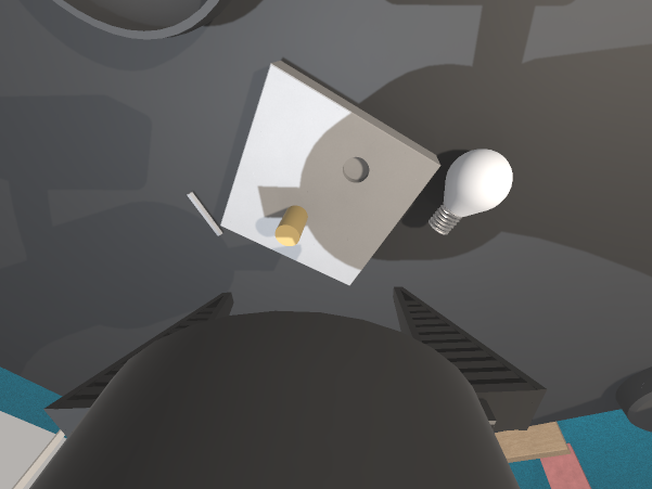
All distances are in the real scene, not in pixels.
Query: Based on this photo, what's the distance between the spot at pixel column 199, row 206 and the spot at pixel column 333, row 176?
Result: 0.097 m
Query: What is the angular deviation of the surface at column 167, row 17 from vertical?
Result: 23 degrees
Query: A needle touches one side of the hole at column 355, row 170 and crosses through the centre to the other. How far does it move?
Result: 0.014 m
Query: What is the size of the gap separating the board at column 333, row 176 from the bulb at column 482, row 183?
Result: 0.006 m
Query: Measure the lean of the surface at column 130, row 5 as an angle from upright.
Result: 24 degrees
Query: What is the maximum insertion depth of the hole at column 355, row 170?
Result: 0.005 m
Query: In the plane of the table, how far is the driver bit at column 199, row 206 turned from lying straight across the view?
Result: 65 degrees
